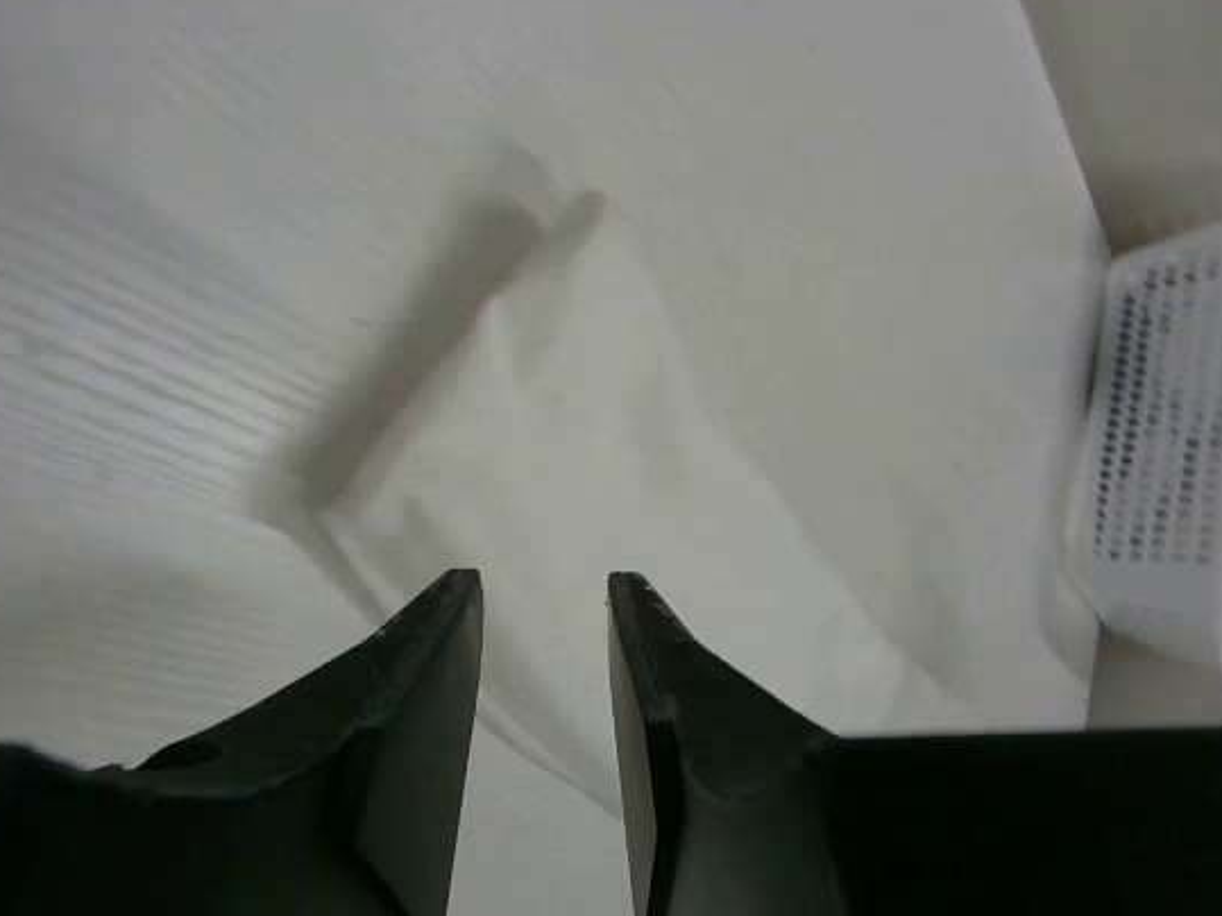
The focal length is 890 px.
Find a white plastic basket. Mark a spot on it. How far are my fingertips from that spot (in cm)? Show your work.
Where the fingertips would meet: at (540, 591), depth ~ 14.9 cm
White plastic basket: at (1161, 475), depth ~ 62.3 cm
Ahead = object depth - fingertip depth = 62.3 - 14.9 = 47.4 cm
Right of the fingertips ~ 42.8 cm
Down from the fingertips ~ -3.0 cm
Straight-line distance = sqrt(ahead**2 + right**2 + down**2) = sqrt(47.4**2 + 42.8**2 + (-3.0)**2) = 63.9 cm
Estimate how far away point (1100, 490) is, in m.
0.656
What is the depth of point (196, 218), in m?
0.171
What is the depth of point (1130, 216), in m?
0.722
